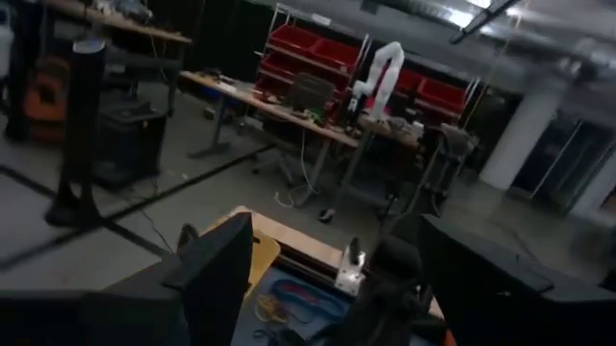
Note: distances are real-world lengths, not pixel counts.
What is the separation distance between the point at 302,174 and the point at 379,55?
1514 millimetres

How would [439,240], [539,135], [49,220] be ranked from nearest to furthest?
1. [439,240]
2. [49,220]
3. [539,135]

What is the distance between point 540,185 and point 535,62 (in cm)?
188.7

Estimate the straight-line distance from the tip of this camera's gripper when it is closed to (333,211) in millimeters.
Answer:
2785

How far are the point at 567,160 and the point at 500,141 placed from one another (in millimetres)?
988

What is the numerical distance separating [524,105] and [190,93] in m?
5.208

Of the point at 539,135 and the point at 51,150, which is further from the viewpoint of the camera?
the point at 539,135

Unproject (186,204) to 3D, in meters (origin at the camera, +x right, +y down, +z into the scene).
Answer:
(-0.936, 0.216, 2.352)

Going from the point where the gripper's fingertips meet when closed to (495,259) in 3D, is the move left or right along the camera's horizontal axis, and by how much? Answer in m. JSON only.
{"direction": "right", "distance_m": 0.033}

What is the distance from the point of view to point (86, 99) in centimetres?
152.6

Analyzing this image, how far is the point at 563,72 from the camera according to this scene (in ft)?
14.271

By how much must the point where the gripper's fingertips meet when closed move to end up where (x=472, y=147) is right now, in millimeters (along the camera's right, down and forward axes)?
(245, -63, 377)

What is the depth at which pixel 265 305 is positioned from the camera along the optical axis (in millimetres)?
580

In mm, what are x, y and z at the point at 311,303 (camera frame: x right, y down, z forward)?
(3, 256, 622)

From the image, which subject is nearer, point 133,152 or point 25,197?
point 25,197

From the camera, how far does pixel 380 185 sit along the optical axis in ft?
10.542

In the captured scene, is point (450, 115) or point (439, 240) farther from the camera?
point (450, 115)

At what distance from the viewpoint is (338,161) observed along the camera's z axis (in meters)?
4.082

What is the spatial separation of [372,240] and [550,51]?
3951 mm

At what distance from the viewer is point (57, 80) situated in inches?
89.22

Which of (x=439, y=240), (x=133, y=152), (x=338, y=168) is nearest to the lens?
(x=439, y=240)

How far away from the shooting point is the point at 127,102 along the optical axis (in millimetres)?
2380

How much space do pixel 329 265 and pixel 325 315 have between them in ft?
0.482

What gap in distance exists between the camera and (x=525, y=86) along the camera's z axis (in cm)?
447.6

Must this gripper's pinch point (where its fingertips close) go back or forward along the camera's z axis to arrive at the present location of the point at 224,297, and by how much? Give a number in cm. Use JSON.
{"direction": "back", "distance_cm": 2.9}

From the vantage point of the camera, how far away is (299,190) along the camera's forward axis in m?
3.231

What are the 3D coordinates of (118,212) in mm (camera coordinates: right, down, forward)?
(-1232, 240, 1994)
